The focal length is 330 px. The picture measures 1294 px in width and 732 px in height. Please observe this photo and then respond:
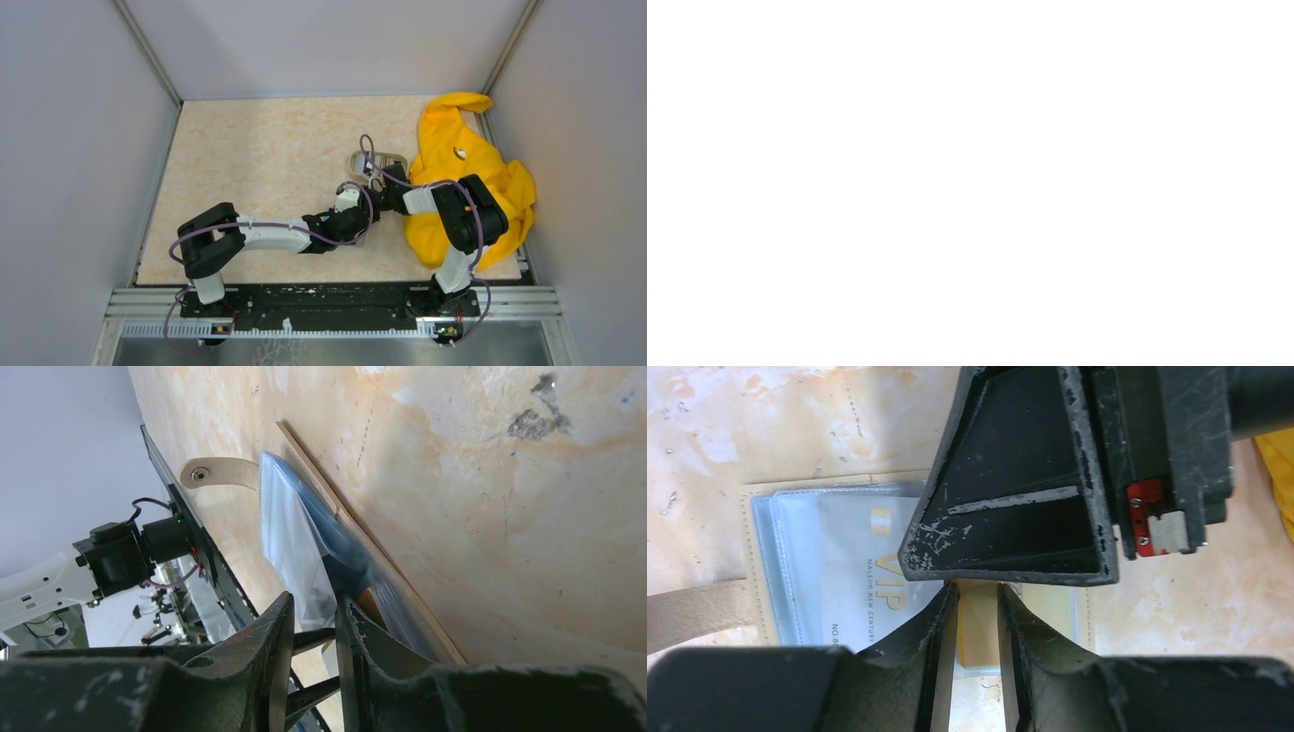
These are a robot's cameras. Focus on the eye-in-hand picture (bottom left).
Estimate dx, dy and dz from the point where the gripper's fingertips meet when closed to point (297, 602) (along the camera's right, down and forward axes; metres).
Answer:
(-0.010, 0.007, 0.026)

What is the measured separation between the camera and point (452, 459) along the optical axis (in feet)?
0.280

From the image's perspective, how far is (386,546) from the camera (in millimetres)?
121

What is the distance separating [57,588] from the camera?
0.395 meters

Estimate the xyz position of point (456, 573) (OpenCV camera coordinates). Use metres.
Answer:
(0.039, 0.006, 0.097)

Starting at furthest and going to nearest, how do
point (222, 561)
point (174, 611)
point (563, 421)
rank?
1. point (174, 611)
2. point (222, 561)
3. point (563, 421)

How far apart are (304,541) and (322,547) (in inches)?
0.55

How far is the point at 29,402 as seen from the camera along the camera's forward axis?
54.9cm

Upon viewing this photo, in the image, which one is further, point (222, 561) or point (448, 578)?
point (222, 561)

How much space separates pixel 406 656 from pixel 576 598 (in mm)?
39

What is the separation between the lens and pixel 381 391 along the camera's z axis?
0.098 m

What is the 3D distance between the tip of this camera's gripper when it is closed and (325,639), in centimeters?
2.5

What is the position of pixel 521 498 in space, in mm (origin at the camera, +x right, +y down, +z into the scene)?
(45, -12, 74)

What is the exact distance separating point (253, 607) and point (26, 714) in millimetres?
343

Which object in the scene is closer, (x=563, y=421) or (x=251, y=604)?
(x=563, y=421)

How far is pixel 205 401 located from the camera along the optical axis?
0.807 ft

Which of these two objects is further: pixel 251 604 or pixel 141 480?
pixel 141 480

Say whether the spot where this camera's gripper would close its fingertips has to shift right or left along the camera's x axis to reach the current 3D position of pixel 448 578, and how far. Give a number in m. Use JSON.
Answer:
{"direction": "right", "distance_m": 0.042}

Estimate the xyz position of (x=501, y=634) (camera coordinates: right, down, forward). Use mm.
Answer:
(49, 23, 91)

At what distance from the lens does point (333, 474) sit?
13.4 cm

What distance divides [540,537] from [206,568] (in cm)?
47.1

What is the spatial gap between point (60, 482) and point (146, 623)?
352.9 cm

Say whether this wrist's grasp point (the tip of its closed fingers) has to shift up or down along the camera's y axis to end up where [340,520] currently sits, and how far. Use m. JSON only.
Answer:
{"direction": "up", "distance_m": 0.033}

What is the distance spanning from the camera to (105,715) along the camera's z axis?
3.0 centimetres

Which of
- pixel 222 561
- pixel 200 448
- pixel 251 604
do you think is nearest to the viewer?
pixel 200 448

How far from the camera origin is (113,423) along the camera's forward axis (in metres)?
0.635

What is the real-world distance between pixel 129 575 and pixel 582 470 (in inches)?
19.57
